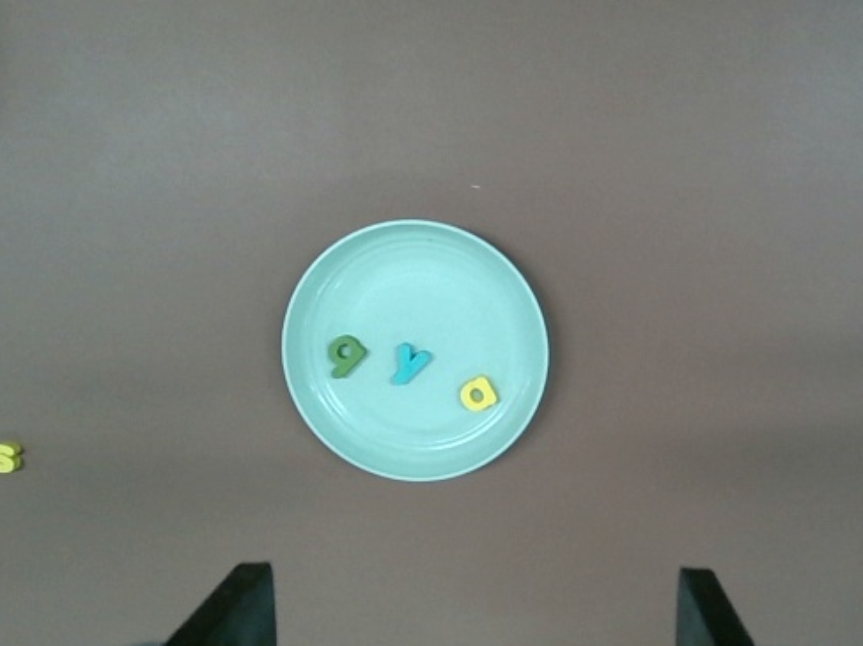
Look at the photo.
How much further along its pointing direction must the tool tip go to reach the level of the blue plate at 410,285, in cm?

36.2 centimeters.

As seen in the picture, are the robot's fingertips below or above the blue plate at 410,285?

Below.

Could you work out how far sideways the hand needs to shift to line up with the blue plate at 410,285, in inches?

2.9 inches to the left.

